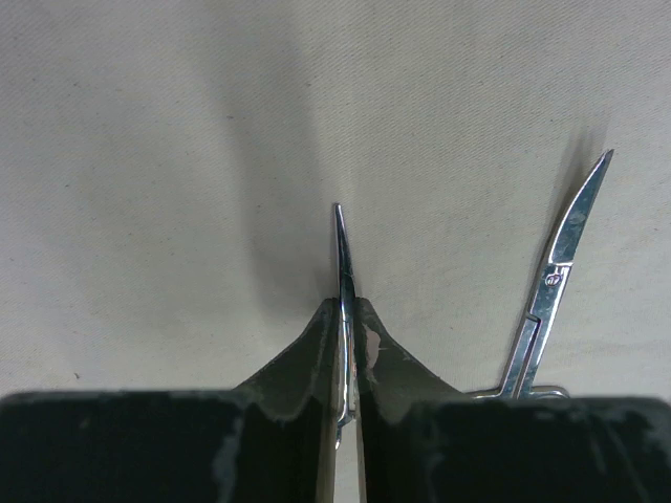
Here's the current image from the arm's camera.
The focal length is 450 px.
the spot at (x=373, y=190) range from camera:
12.8 cm
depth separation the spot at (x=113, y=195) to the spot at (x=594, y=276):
2.7 cm
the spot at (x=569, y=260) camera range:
14.6 cm
